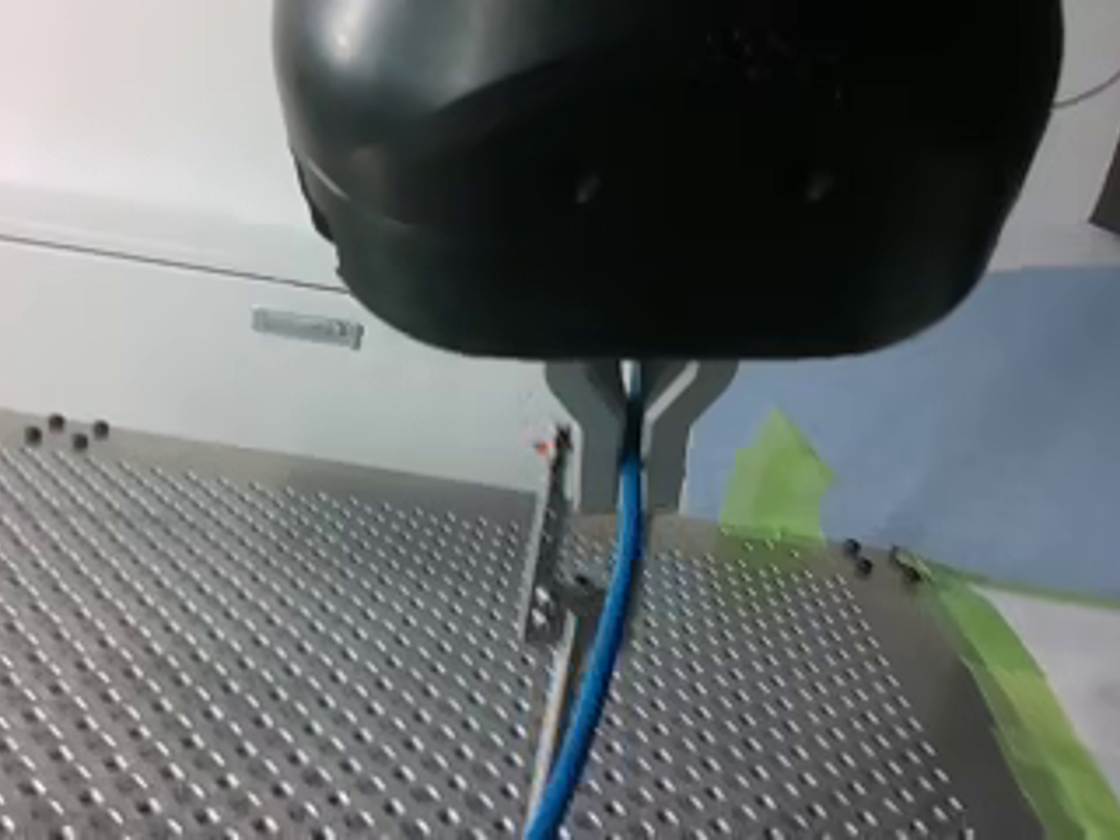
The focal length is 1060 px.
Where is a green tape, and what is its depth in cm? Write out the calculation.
Pixel: (782, 474)
Endpoints: (736, 469), (826, 486)
Span in pixels = sqrt((826 - 736)^2 + (486 - 469)^2) = 92 px
Physical span: about 6.6 cm
Distance = focal length * physical span / span in pixels = 1060 * 6.6 / 92 = 76.0 cm
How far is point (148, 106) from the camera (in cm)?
133.0
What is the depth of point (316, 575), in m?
0.55
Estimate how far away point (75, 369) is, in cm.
116.7
